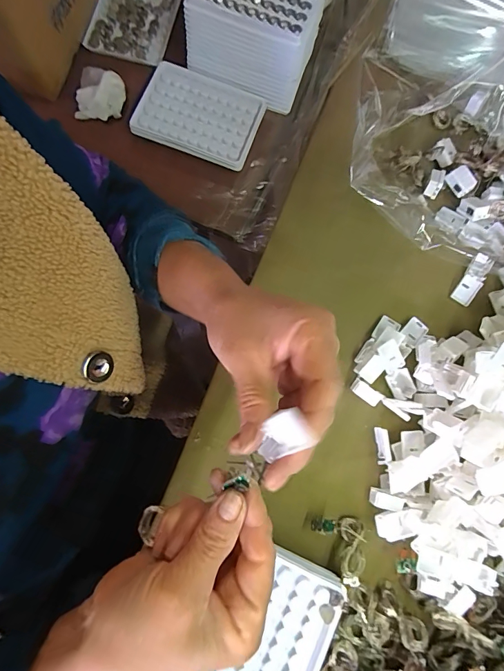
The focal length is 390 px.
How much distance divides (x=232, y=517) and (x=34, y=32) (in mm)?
477

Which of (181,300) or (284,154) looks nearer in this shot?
(181,300)

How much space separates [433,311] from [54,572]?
455 mm

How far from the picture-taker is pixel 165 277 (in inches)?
12.23

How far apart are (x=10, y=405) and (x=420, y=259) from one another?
374 millimetres

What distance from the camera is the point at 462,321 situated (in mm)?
385

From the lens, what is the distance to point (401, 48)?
1.368 ft

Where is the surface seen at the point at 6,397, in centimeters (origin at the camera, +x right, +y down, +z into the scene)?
(-17.0, 4.3, 27.7)

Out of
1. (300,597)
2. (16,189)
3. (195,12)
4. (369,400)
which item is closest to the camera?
(16,189)

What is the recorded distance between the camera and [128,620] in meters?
0.19

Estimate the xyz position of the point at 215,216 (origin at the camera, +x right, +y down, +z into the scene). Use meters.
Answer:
(-0.040, -0.133, 0.432)

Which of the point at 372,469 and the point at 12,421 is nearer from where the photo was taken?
the point at 12,421

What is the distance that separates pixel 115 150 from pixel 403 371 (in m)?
0.39

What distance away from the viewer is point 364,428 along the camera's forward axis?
35.3 centimetres

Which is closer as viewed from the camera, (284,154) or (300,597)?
(300,597)

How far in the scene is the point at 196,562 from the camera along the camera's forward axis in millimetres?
199

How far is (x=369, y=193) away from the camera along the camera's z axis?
13.27 inches

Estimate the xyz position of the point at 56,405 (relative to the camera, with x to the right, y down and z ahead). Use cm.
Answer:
(-15.3, 5.4, 31.2)

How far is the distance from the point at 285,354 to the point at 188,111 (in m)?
0.34

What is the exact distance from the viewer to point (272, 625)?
29.6 cm

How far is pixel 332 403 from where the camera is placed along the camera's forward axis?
20.1 centimetres

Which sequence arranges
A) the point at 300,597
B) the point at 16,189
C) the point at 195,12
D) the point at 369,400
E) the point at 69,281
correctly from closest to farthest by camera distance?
the point at 16,189
the point at 69,281
the point at 300,597
the point at 369,400
the point at 195,12

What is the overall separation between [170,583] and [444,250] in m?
0.35
